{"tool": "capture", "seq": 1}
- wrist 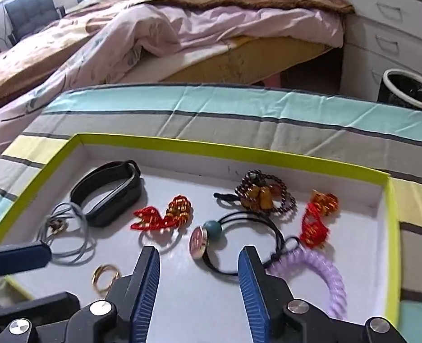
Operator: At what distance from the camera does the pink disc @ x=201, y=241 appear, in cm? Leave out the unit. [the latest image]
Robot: 16.8
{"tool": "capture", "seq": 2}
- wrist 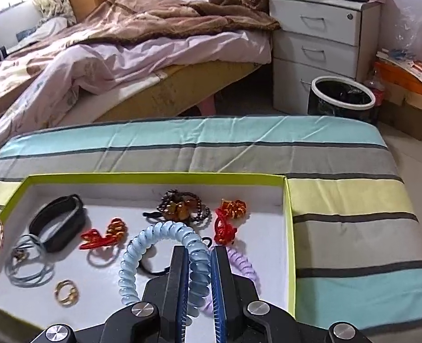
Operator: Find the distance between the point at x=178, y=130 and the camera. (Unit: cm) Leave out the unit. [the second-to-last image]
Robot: 28.0
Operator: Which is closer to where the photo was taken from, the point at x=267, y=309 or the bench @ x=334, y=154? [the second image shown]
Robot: point at x=267, y=309
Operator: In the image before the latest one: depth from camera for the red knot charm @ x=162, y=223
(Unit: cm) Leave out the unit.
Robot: 18.6
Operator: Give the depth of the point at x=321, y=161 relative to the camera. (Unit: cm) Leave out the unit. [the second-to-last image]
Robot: 18.0
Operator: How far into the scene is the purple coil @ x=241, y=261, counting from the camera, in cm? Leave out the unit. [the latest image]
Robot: 19.6
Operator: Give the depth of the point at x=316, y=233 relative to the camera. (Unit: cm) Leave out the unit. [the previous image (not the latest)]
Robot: 15.9
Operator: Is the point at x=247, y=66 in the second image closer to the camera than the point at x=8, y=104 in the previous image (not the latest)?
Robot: no
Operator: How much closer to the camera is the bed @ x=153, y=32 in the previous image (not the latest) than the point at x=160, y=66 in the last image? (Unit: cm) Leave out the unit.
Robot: 17.5
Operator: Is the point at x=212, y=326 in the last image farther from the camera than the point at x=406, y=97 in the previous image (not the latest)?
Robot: no
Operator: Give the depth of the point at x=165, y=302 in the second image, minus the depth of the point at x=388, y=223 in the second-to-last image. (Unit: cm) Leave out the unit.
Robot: -6.6
